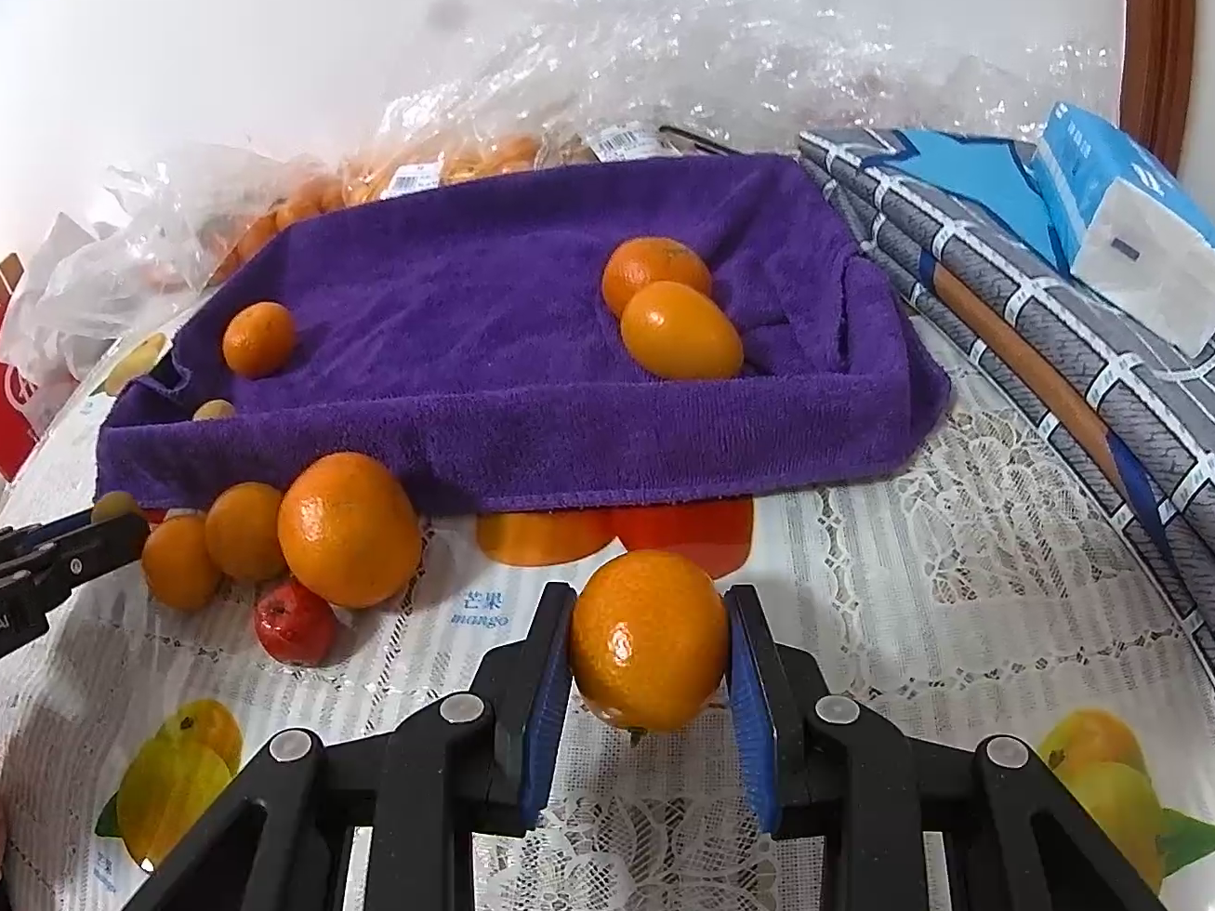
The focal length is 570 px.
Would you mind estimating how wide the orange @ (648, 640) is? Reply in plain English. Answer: 1.1 inches, roughly.
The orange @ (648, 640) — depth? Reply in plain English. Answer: The depth is 3.7 inches.
